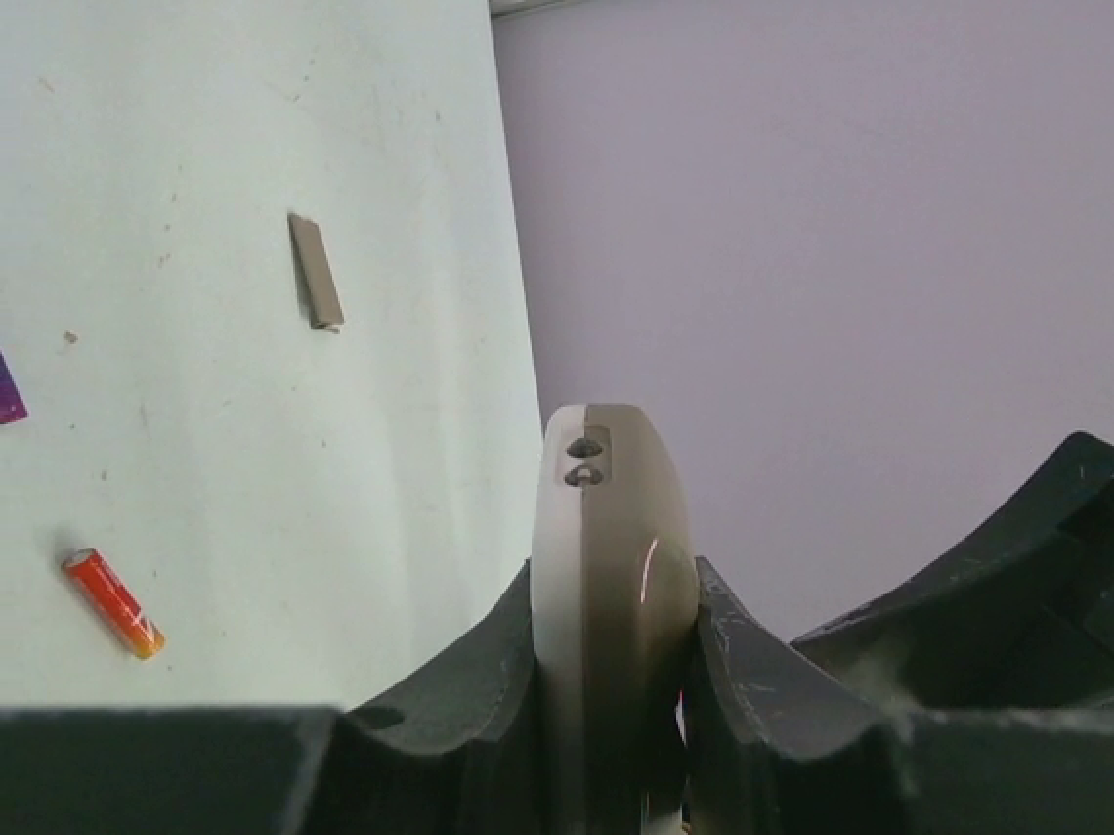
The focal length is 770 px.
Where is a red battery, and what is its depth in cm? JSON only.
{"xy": [85, 566], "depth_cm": 23.9}
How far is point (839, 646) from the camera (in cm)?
20.4
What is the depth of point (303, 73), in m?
0.409
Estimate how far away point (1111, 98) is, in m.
0.715
